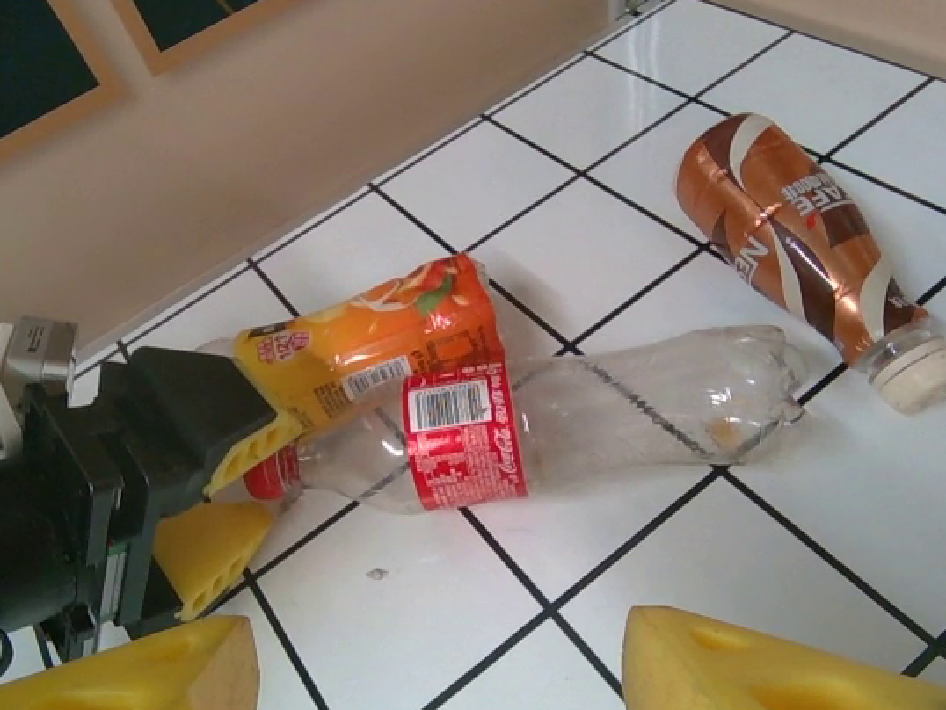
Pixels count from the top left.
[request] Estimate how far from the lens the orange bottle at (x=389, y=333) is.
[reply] Approximately 32 centimetres.
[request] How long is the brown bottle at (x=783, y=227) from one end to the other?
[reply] I'd say 17 centimetres.
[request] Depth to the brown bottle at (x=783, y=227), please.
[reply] The brown bottle at (x=783, y=227) sits about 32 centimetres away.
